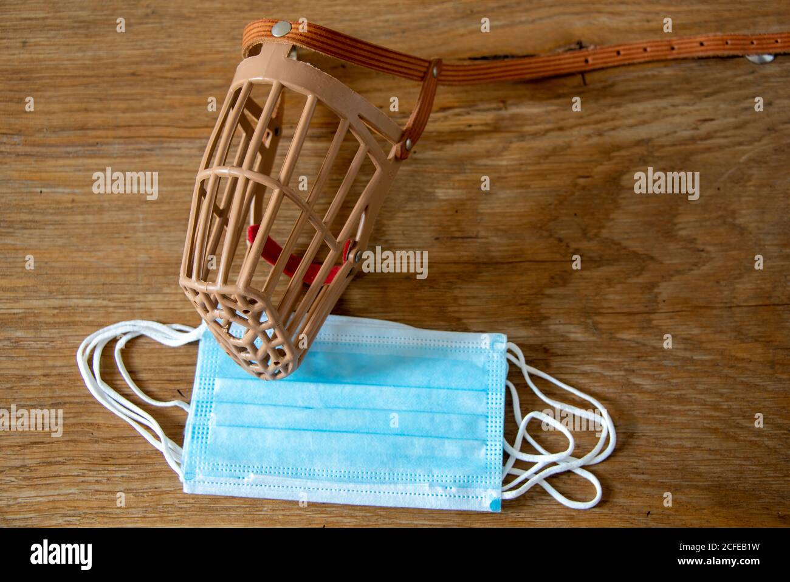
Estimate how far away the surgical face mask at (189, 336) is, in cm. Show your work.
Edges: (83, 383), (614, 424)
Real size ≈ 29.6 cm
Size in pixels = √((614 - 83)² + (424 - 383)²) = 533 px
Focal length ≈ 700 px
Depth = focal length × real size / size in pixels = 700 × 29.6 / 533 = 38.9 cm
